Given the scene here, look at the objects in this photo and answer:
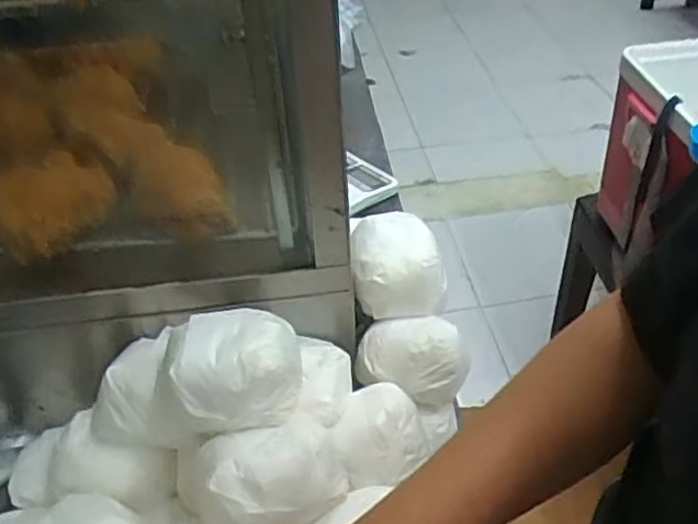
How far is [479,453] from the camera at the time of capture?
361 mm

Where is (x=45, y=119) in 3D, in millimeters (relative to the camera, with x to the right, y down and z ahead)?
(-234, -110, 564)

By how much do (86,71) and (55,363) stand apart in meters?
0.232

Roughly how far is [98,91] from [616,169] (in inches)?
35.24

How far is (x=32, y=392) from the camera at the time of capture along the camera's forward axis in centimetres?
56.1

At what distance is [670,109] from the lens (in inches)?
41.07

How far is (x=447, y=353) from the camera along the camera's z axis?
1.730 ft

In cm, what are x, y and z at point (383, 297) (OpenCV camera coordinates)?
(2.7, 2.7, 54.7)

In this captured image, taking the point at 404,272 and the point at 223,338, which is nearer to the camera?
the point at 223,338

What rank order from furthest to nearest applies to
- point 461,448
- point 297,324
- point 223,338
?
point 297,324 > point 223,338 > point 461,448

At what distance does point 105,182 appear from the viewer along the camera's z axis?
500 mm

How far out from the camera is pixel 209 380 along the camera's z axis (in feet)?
1.392

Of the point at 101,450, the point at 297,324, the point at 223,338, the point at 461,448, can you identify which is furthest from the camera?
the point at 297,324

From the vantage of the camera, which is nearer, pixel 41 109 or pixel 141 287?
pixel 141 287

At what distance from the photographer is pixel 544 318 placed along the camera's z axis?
192.9 cm

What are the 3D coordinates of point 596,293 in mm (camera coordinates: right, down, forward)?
(555, 72, 1548)

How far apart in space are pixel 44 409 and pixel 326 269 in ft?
0.825

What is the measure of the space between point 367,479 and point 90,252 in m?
0.245

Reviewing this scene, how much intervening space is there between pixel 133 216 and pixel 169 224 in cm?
2.5

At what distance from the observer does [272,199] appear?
48.6 cm

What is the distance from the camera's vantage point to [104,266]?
1.670 feet

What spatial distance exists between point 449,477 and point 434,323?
20.8cm

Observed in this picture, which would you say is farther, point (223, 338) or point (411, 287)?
point (411, 287)
